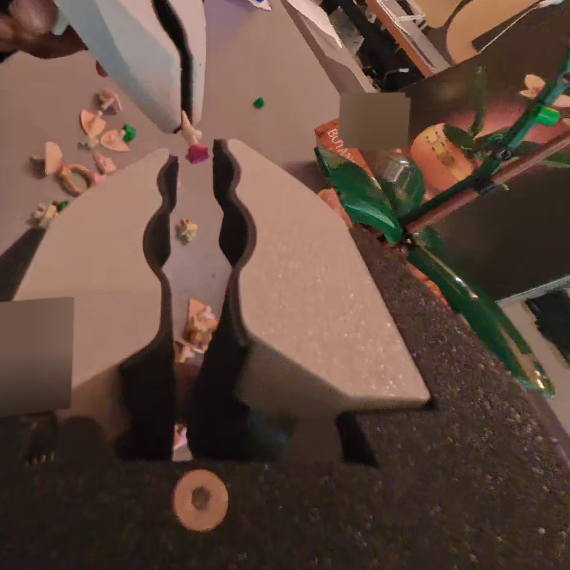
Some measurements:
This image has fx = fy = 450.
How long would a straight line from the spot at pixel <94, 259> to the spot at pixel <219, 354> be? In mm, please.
132 mm
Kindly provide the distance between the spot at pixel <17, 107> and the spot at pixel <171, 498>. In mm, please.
231 mm
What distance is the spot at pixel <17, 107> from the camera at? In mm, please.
206 mm
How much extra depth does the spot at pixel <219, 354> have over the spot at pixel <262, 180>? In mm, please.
103 mm
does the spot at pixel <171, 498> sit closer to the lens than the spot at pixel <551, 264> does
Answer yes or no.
yes
